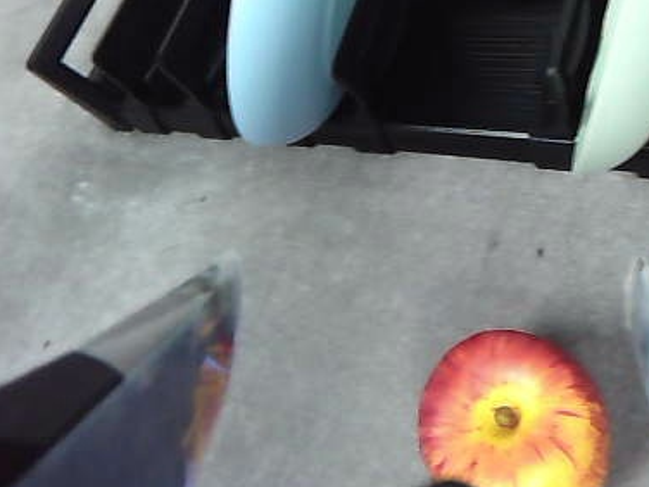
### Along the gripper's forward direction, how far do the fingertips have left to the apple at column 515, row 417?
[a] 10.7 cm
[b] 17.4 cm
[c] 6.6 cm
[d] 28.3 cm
a

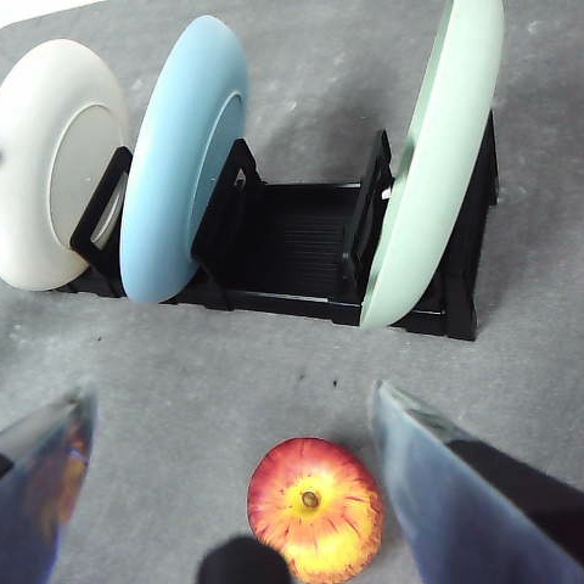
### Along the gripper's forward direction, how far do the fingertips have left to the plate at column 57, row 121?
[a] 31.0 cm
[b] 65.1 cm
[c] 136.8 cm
a

